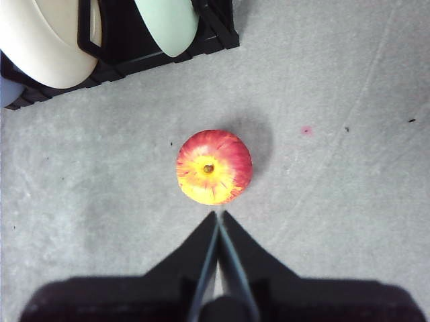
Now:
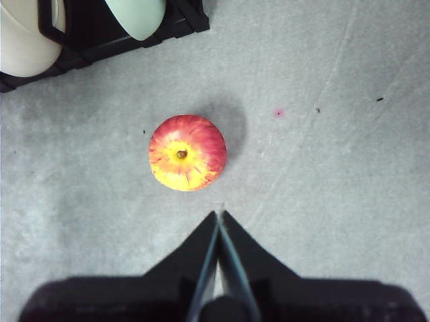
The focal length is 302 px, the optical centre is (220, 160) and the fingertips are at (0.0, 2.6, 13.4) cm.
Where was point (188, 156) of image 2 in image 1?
[215, 170]
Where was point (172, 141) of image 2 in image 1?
[200, 155]
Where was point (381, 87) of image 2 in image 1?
[414, 108]
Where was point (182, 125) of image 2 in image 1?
[210, 140]
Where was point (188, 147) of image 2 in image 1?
[215, 162]
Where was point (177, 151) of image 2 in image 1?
[204, 165]
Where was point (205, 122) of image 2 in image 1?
[233, 138]
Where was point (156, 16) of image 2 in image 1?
[189, 33]
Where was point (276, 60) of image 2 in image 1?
[305, 78]
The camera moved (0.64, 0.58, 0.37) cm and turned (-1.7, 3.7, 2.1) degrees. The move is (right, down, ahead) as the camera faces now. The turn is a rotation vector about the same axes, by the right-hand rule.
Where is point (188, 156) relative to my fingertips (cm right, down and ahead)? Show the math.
Same point in image 1: (215, 170)
Lens distortion: small
Corrected for the turn = (215, 170) rotated by (1.7, -3.7, -2.1) degrees = (196, 162)
Shift in x = 196 - 188 = 8 px, too small to triangulate
Estimated depth: about 27.3 cm
Right of the camera = (x - centre x) * depth / focal length = (188 - 220) * 27.3 / 302 = -2.9 cm
Down from the camera = (y - centre y) * depth / focal length = (156 - 160) * 27.3 / 302 = -0.4 cm
From the fingertips = (right, down, depth) - fingertips = (-2.9, -0.4, 27.3) - (0.0, 2.6, 13.4) = (-2.9, -3.0, 13.9) cm
Between the fingers? no
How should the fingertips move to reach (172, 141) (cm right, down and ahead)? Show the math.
Same point in image 1: (200, 155)
Lens distortion: small
Corrected for the turn = (200, 155) rotated by (1.7, -3.7, -2.1) degrees = (180, 147)
Shift in x = 180 - 172 = 8 px, too small to triangulate
Estimated depth: about 27.3 cm
Right of the camera = (x - centre x) * depth / focal length = (172 - 220) * 27.3 / 302 = -4.3 cm
Down from the camera = (y - centre y) * depth / focal length = (141 - 160) * 27.3 / 302 = -1.7 cm
From the fingertips = (right, down, depth) - fingertips = (-4.3, -1.7, 27.3) - (0.0, 2.6, 13.4) = (-4.3, -4.3, 13.9) cm
Between the fingers? no
